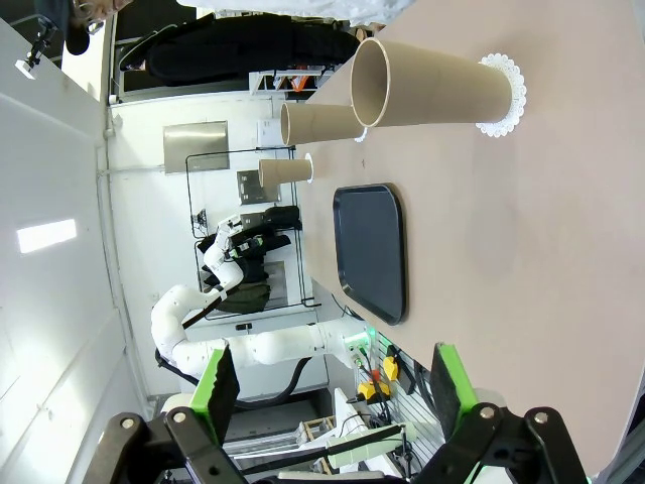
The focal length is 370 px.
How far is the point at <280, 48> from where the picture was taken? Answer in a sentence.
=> Relative to the camera, the point at <280, 48> sits at a depth of 218.9 centimetres.
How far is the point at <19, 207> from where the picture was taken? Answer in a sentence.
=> Relative to the camera, the point at <19, 207> sits at a depth of 188.6 centimetres.
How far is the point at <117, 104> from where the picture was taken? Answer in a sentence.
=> Relative to the camera, the point at <117, 104> sits at a depth of 384.0 centimetres.
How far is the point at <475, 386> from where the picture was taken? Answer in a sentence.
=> Relative to the camera, the point at <475, 386> sits at a depth of 45.8 centimetres.
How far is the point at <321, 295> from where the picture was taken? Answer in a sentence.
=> Relative to the camera, the point at <321, 295> sits at a depth of 438.7 centimetres.
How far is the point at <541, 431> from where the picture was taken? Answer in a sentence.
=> Relative to the camera, the point at <541, 431> sits at a depth of 8.4 centimetres.
